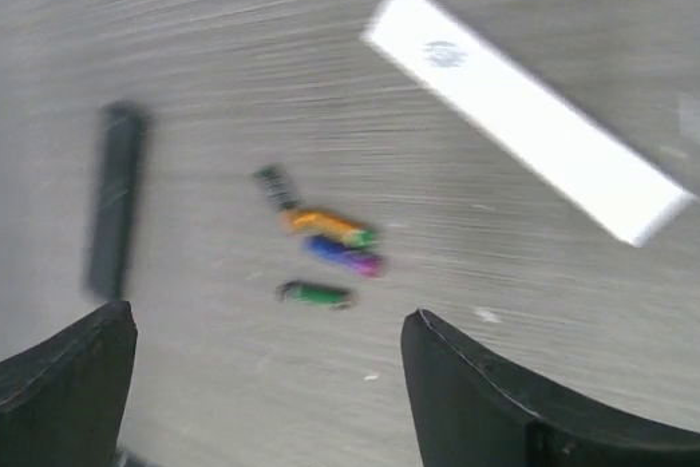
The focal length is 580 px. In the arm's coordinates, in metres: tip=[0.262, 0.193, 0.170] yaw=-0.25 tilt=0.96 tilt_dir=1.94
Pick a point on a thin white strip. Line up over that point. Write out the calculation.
Thin white strip: pixel (577, 157)
Going straight down, the gripper lands at: (488, 248)
Error right in the image ≈ 0.037 m
Error up in the image ≈ 0.042 m
Image right, in the arm's axes = (cos(yaw), sin(yaw)) = (cos(-0.25), sin(-0.25)) = (0.969, -0.247)
Image up, in the arm's axes = (-sin(yaw), cos(yaw)) = (0.247, 0.969)
Move = error right * image right + error up * image up = 0.037 * (0.969, -0.247) + 0.042 * (0.247, 0.969) = (0.046, 0.032) m
Target = tip + move = (0.262, 0.193) + (0.046, 0.032) = (0.308, 0.225) m
Distance to move = sqrt(0.046^2 + 0.032^2) = 0.056 m
Lined up to begin with (within 0.02 m)? 0.056 >= 0.02, so no
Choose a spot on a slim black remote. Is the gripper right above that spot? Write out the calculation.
Slim black remote: pixel (123, 119)
Going straight down, the gripper lands at: (488, 248)
Error right in the image ≈ -0.252 m
Error up in the image ≈ 0.068 m
Image right, in the arm's axes = (cos(yaw), sin(yaw)) = (cos(-0.25), sin(-0.25)) = (0.969, -0.247)
Image up, in the arm's axes = (-sin(yaw), cos(yaw)) = (0.247, 0.969)
Move = error right * image right + error up * image up = -0.252 * (0.969, -0.247) + 0.068 * (0.247, 0.969) = (-0.227, 0.128) m
Target = tip + move = (0.262, 0.193) + (-0.227, 0.128) = (0.035, 0.321) m
Distance to move = sqrt((-0.227)^2 + 0.128^2) = 0.261 m
Lined up (within 0.02 m)? 0.261 >= 0.02, so no
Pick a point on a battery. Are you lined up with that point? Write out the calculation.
Battery: pixel (364, 261)
Going straight down, the gripper lands at: (488, 248)
Error right in the image ≈ -0.062 m
Error up in the image ≈ -0.012 m
Image right, in the arm's axes = (cos(yaw), sin(yaw)) = (cos(-0.25), sin(-0.25)) = (0.969, -0.247)
Image up, in the arm's axes = (-sin(yaw), cos(yaw)) = (0.247, 0.969)
Move = error right * image right + error up * image up = -0.062 * (0.969, -0.247) + (-0.012) * (0.247, 0.969) = (-0.063, 0.004) m
Target = tip + move = (0.262, 0.193) + (-0.063, 0.004) = (0.199, 0.197) m
Distance to move = sqrt((-0.063)^2 + 0.004^2) = 0.063 m
Lined up (within 0.02 m)? 0.063 >= 0.02, so no
